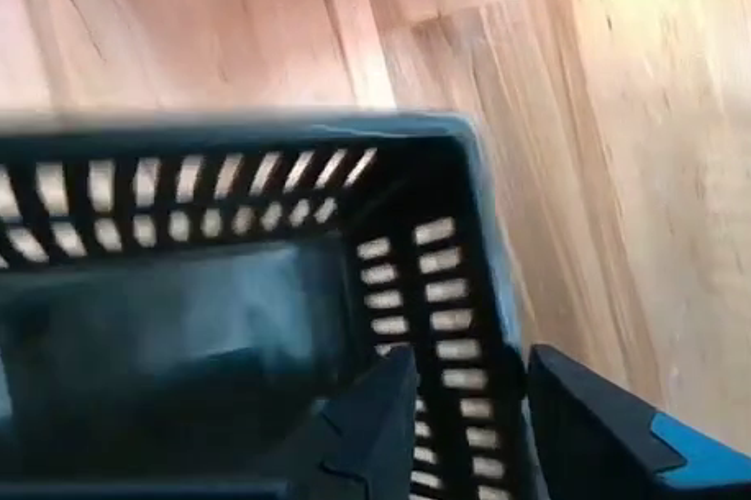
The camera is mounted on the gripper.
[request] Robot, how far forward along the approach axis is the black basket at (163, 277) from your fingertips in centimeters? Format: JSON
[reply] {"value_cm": 4.3}
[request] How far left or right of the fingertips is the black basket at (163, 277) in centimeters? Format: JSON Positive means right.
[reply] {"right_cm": -8.4}
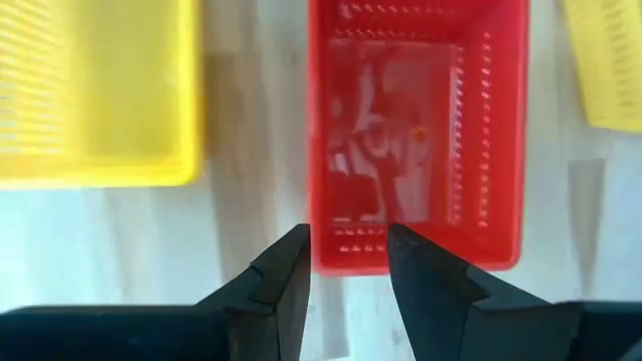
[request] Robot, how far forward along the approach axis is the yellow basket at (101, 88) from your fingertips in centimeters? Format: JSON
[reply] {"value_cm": 13.1}
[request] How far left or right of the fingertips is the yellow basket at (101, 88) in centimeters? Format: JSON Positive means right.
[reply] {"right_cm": -16.2}
